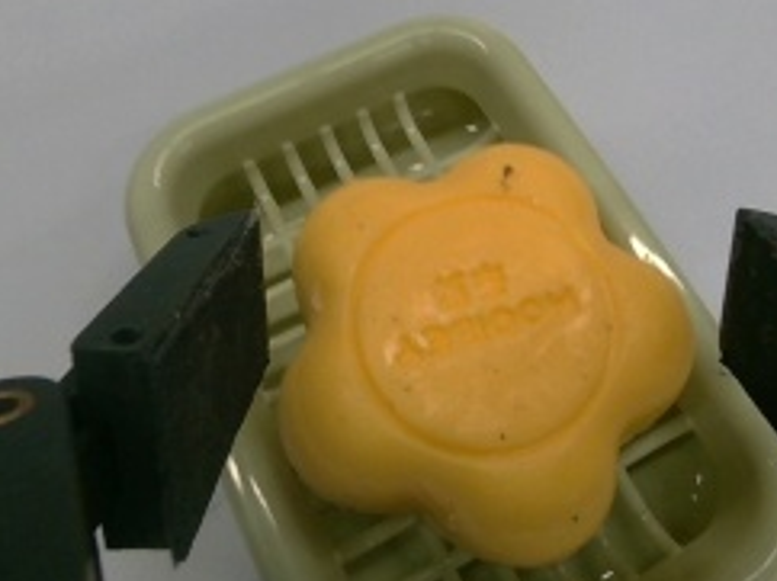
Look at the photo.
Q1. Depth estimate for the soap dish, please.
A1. roughly 152 millimetres

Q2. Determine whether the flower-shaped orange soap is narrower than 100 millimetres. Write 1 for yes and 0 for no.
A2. 1

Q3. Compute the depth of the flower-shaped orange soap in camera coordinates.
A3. roughly 97 millimetres

